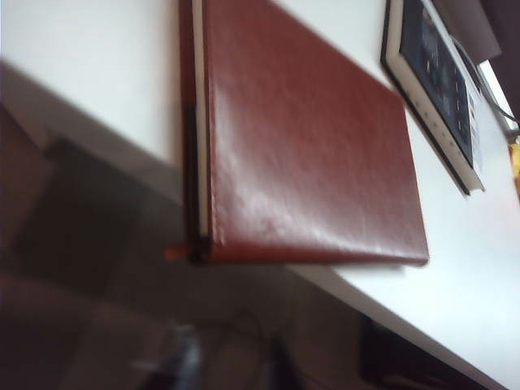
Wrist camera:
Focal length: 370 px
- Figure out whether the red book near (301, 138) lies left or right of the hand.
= right
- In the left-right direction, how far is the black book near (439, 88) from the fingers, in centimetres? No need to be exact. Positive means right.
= 20
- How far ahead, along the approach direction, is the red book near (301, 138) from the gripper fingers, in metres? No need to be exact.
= 0.12
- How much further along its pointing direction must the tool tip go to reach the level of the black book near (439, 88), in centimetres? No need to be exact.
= 37
